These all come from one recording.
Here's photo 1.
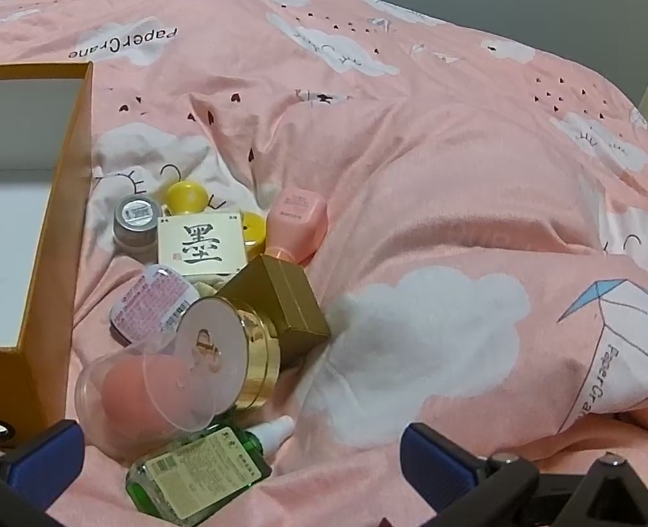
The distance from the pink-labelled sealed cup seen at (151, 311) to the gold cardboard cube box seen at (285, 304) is 3.6 inches.
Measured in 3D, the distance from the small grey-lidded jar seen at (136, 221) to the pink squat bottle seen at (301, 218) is 5.2 inches.
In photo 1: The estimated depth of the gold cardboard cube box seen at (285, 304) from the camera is 11.9 inches.
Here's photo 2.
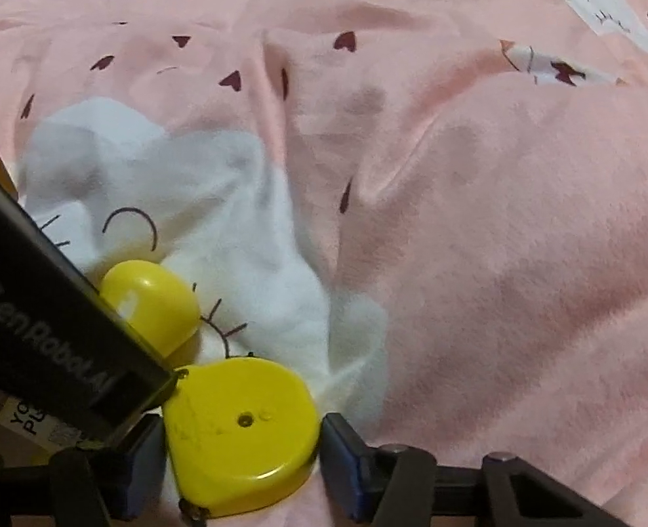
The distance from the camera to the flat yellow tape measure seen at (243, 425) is 5.2 inches.
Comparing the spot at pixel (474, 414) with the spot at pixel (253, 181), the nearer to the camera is the spot at pixel (474, 414).
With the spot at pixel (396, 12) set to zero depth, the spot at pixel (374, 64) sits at -3.5 inches.
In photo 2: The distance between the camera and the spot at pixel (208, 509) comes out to 4.7 inches.
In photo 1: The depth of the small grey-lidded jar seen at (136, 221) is 14.7 inches.
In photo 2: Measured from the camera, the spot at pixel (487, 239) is 5.5 inches away.
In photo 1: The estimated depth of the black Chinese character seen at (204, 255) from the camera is 14.1 inches.
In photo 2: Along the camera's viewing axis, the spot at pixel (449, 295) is 5.6 inches out.
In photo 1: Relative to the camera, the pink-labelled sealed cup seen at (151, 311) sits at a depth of 12.4 inches.
